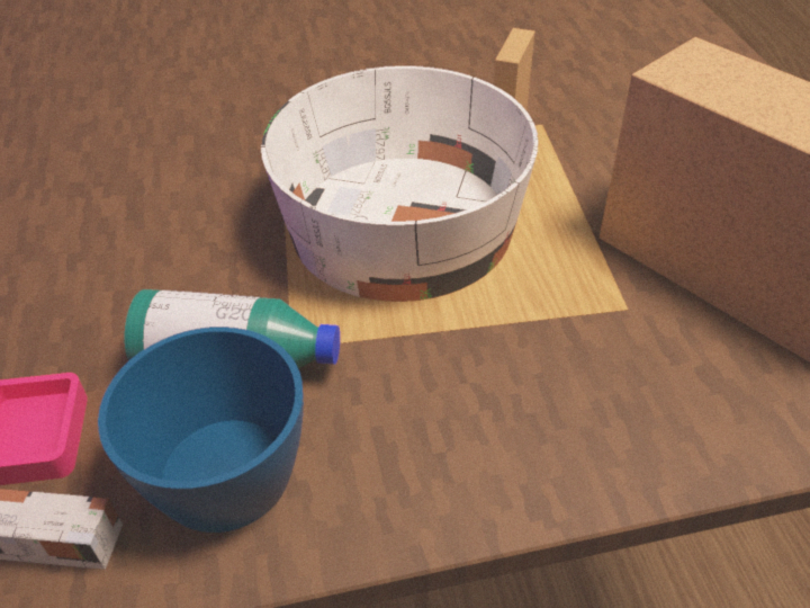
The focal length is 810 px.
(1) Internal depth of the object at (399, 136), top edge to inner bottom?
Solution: ~9.5 centimeters
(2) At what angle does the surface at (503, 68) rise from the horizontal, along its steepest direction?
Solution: ~90°
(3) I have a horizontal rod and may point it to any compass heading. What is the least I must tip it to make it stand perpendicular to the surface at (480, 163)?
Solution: ~9°
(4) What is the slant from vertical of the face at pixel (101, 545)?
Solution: ~0°
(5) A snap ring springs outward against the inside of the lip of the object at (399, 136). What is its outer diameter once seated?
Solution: ~23.0 centimeters
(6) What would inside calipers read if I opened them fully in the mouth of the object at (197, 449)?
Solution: ~11.9 centimeters
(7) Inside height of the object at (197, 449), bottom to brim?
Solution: ~8.0 centimeters
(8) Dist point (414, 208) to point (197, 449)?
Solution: ~31.7 centimeters
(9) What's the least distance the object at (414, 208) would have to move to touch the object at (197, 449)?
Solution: ~11.8 centimeters
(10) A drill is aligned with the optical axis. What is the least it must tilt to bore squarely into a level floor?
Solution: ~45°
